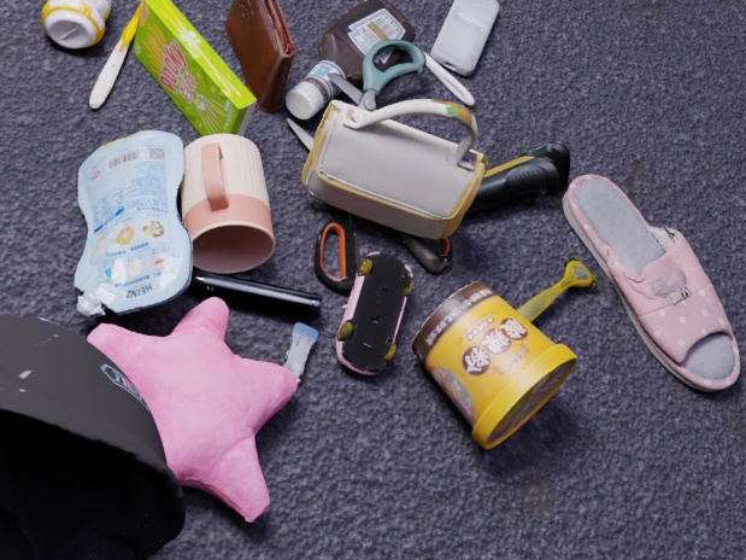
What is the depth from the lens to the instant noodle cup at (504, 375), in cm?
101.8
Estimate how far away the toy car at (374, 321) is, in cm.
104.3
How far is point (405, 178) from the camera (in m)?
1.013
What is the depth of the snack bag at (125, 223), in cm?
98.4
